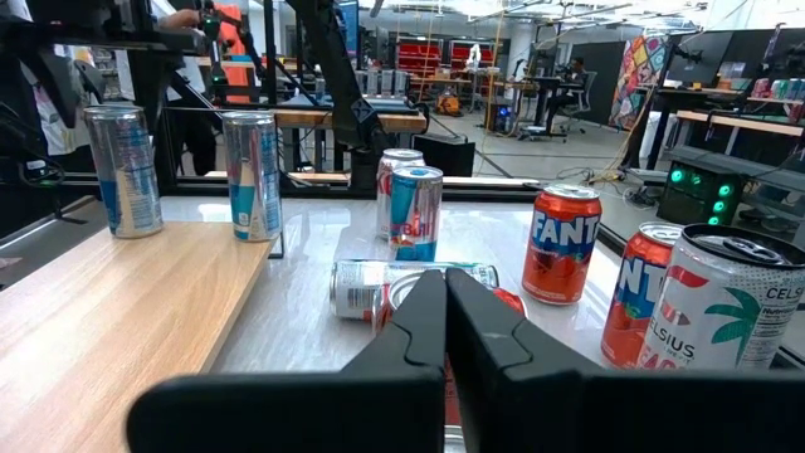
Operator: With the gripper at the image centre, which of its sides is less likely to bump the white can @ [733, 287], right or left?
Robot: Left.
Operator: If an object at the centre and the white can @ [733, 287] were listed from left to right, would the white can @ [733, 287] be listed before or after the centre object?
Robot: After.
Operator: Were the two exactly the same model, which would appear bigger in this gripper's view, the red Fanta can @ [566, 222] or the white can @ [733, 287]?
Robot: The white can.
